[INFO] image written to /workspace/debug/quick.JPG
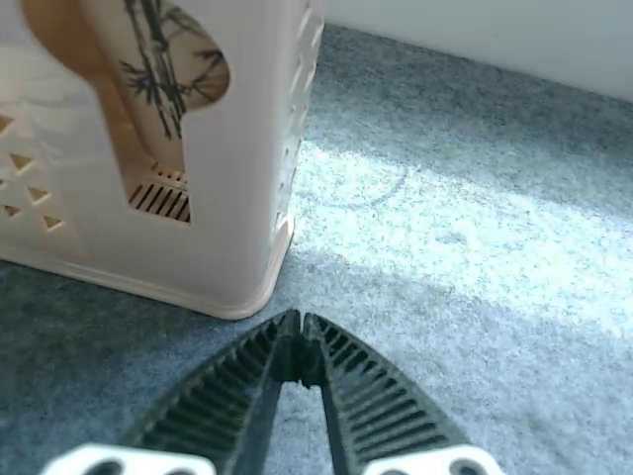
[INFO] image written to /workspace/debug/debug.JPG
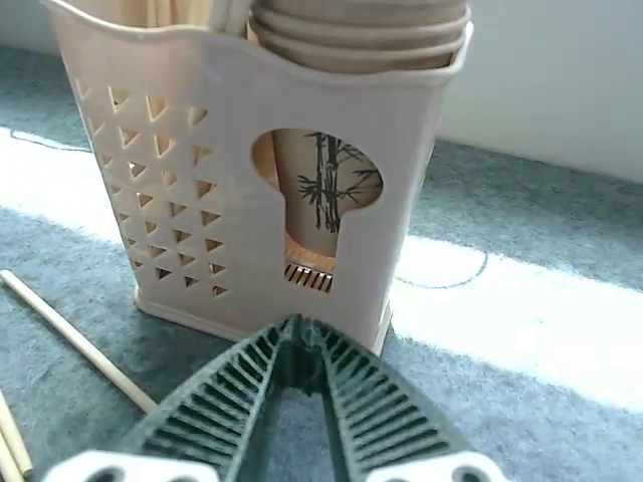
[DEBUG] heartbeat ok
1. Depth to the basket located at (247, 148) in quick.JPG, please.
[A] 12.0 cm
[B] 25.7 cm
[A]
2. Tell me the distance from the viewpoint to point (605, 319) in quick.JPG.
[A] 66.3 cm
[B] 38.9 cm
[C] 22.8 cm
[C]
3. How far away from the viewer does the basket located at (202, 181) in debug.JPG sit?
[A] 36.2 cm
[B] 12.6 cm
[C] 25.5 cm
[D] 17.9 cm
[D]
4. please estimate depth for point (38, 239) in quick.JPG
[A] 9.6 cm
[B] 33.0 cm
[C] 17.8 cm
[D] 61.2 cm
[C]
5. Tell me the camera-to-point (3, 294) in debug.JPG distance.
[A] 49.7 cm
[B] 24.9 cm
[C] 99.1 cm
[B]
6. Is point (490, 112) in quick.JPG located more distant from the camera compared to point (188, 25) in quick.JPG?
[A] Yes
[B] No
[A]
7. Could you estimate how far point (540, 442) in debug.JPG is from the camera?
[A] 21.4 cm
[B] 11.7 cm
[A]
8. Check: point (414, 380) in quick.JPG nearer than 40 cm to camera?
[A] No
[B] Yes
[B]
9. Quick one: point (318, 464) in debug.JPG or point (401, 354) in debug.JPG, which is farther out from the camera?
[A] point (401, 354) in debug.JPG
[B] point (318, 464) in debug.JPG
[A]
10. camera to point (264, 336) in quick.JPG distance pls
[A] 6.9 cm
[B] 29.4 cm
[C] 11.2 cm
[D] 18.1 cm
[C]
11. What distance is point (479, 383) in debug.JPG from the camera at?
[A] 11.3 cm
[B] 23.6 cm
[B]
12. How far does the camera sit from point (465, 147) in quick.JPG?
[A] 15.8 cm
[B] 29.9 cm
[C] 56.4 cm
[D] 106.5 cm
[B]
